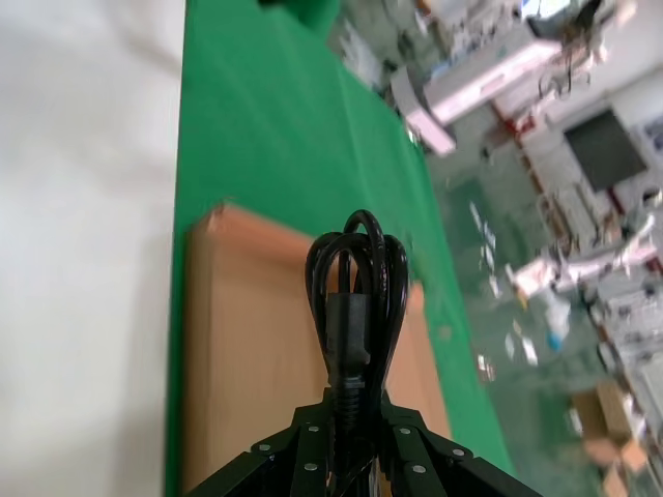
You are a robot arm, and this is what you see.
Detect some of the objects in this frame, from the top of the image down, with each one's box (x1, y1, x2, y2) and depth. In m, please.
black monitor: [565, 111, 646, 192]; 5.814 m
open cardboard box: [183, 205, 450, 491]; 0.344 m
open cardboard box: [572, 380, 647, 472]; 3.328 m

